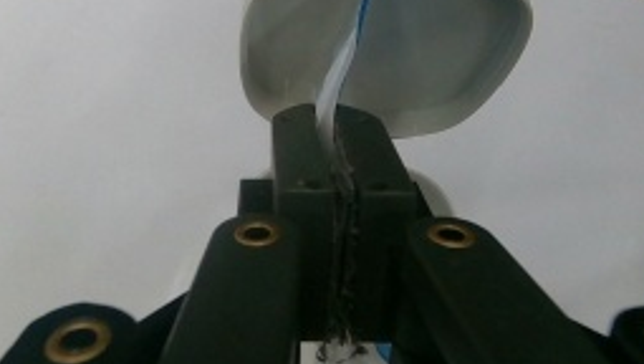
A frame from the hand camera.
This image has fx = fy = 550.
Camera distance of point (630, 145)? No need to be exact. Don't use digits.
thirty-three centimetres
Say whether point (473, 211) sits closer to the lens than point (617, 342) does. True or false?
false
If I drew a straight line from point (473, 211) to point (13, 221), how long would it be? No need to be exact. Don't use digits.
twenty-four centimetres
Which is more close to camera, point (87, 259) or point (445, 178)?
point (87, 259)
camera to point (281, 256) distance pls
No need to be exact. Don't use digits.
eight centimetres
